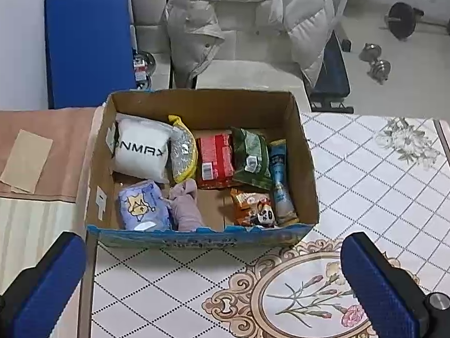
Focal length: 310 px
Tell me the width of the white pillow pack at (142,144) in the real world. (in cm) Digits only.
9.1
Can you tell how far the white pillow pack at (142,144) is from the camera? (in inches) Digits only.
20.3
